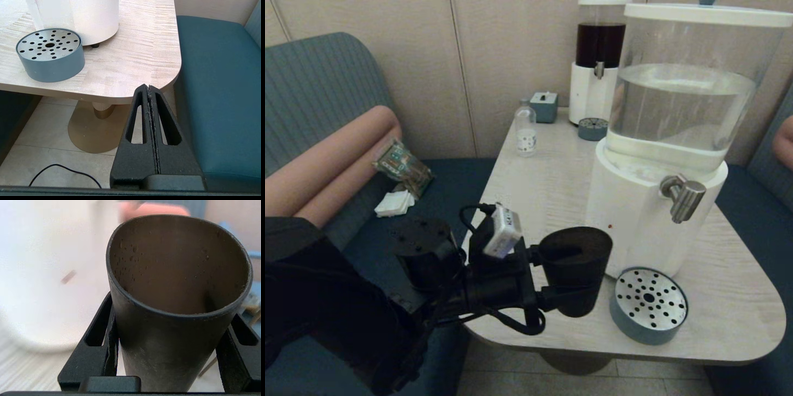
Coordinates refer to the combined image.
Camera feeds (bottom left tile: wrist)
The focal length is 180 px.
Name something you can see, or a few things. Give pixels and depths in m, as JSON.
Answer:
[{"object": "cup", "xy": [177, 303], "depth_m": 0.148}]

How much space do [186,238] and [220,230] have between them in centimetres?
2.5

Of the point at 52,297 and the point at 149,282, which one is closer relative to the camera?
the point at 149,282

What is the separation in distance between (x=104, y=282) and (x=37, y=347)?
175 mm

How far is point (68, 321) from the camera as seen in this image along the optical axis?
0.279 meters

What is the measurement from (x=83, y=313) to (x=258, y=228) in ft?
3.889

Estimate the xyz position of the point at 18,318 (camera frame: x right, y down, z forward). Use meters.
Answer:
(-0.182, 0.034, 0.304)

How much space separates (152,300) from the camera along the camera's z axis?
0.149 meters

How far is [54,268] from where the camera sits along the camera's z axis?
228 millimetres

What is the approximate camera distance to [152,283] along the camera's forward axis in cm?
13.6

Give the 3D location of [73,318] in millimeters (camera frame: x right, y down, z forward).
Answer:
(-87, 31, 277)

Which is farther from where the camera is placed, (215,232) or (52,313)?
(52,313)

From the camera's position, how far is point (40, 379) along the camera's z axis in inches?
10.75

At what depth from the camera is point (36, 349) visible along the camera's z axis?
320 millimetres

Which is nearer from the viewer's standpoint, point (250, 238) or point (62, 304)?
point (62, 304)

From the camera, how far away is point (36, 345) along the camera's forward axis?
0.326m

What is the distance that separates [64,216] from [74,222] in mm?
12

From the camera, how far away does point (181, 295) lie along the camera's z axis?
0.137m
